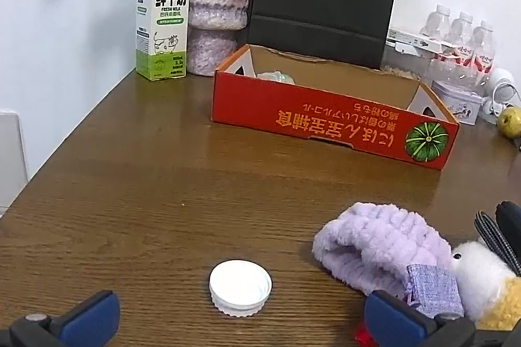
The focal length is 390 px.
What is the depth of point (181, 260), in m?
0.28
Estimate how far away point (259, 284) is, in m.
0.25
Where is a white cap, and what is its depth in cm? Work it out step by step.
Pixel: (240, 287)
Endpoints: (208, 288), (271, 288)
Span in the image = 271 − 208 = 63 px
True span ≈ 4.1 cm
Distance from the camera = focal length × true span / span in the image = 390 × 4.1 / 63 = 25.4 cm
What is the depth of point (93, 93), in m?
0.82
